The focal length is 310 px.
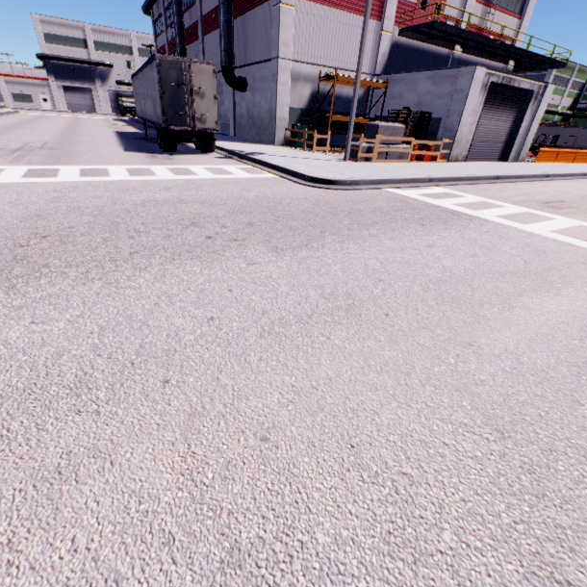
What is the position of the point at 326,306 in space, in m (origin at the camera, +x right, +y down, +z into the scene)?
(0.41, 0.16, 3.81)

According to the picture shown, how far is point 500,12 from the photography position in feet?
85.8

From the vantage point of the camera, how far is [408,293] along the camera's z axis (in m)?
4.28

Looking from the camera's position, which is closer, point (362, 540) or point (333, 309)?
point (362, 540)

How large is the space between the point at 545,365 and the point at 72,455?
4.15 meters

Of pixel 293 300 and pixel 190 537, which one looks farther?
pixel 293 300

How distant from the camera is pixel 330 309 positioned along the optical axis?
12.3ft

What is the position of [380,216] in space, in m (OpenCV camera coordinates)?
(2.21, -1.96, 7.84)

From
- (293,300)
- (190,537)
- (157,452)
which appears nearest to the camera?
(190,537)

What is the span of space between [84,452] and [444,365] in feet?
9.95

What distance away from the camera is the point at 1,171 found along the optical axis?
9313mm

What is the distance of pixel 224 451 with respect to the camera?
207 centimetres

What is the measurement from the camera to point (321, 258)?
5.15m

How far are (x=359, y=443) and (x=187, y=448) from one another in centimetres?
120

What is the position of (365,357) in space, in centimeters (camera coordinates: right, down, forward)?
(71, 63, 303)

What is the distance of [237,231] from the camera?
6038mm

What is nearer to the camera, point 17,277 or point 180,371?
point 180,371

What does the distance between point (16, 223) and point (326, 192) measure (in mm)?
7722

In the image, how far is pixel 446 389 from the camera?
107 inches

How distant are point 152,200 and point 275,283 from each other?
5.14 metres

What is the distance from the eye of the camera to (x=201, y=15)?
2878cm

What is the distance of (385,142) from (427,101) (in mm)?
6584

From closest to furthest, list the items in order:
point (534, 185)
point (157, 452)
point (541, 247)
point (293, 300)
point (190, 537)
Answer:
1. point (190, 537)
2. point (157, 452)
3. point (293, 300)
4. point (541, 247)
5. point (534, 185)
